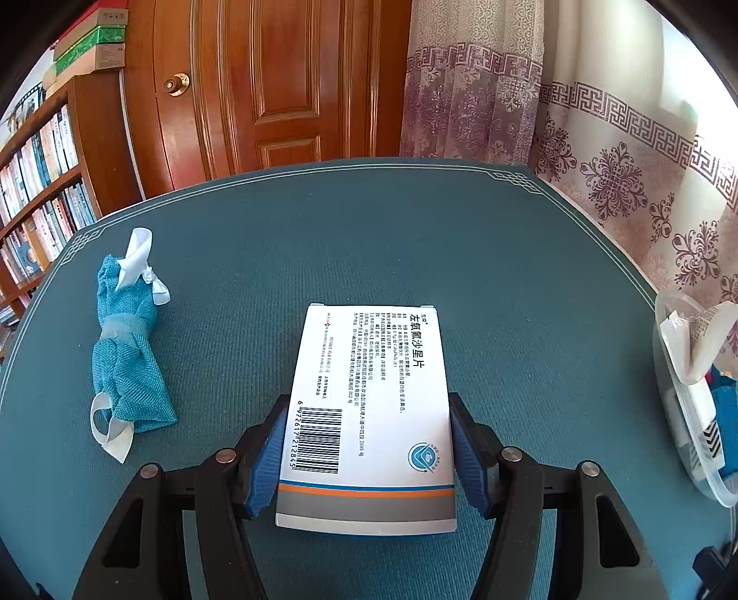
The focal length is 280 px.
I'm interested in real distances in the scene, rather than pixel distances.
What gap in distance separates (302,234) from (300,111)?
680mm

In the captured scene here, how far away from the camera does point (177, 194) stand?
0.934ft

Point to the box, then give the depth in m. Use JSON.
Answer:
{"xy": [369, 416], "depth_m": 0.103}

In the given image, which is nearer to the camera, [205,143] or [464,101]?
[464,101]

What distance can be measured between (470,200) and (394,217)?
0.104 m

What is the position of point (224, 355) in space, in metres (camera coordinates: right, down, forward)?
(-0.082, 0.017, 0.144)

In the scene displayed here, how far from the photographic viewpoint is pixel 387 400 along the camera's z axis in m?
0.107

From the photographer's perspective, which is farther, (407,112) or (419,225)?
(407,112)

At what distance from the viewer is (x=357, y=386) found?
11.1 cm

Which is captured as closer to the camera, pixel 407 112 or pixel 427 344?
pixel 427 344

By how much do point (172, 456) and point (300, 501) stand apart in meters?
0.077

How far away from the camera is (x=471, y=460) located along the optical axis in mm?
80

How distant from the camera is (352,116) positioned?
0.667 metres

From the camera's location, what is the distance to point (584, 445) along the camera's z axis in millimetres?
115

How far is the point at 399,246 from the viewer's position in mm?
212

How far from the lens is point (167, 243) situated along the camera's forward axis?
21.2 cm

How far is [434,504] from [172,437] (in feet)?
0.414

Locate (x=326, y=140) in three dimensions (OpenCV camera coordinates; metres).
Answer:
(-0.134, -0.543, 0.706)
